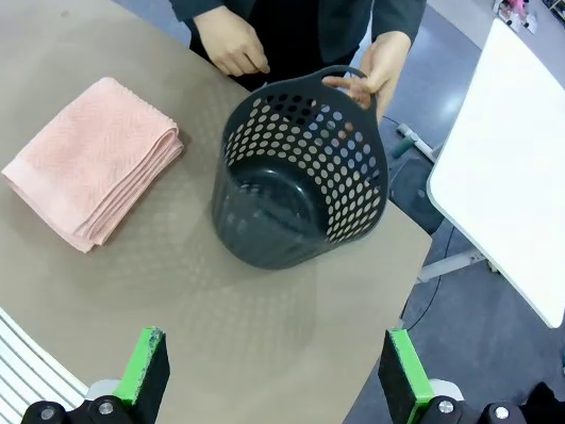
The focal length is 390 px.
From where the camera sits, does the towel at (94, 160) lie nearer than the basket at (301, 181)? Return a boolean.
True

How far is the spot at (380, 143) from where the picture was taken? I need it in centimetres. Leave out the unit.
53.2

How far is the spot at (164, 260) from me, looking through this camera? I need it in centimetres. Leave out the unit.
57.9

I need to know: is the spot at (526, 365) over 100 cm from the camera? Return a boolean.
True

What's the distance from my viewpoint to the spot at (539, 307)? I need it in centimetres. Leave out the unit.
84.2

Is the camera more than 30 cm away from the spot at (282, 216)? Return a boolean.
True

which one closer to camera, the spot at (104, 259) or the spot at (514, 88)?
spot at (104, 259)

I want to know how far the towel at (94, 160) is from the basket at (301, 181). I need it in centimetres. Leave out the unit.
35.8

